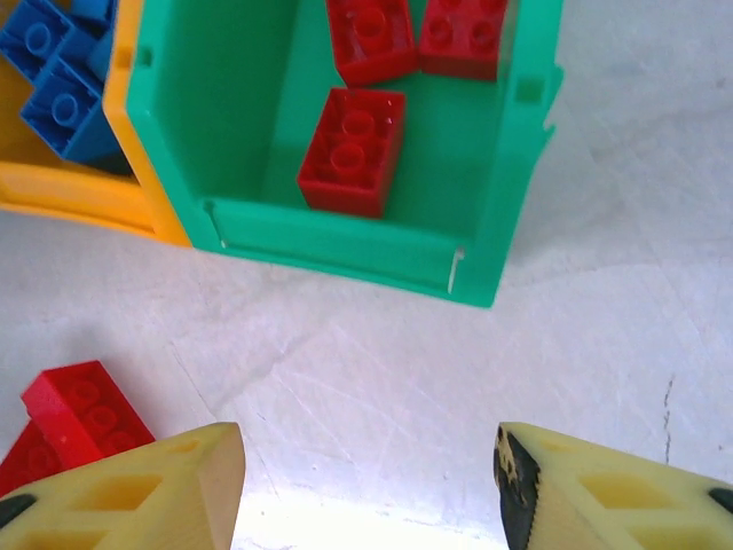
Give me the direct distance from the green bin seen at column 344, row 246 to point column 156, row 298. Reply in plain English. Roughly 0.122 m in a straight line.
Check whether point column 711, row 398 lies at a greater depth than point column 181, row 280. no
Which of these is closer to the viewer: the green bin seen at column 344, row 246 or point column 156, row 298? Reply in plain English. The green bin seen at column 344, row 246 sits closer.
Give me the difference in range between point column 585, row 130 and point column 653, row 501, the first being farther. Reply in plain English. Around 0.111 m, I think.
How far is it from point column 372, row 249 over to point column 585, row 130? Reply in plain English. roughly 0.100 m
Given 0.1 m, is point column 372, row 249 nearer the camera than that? no
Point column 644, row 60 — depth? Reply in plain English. Estimated at 0.172 m.
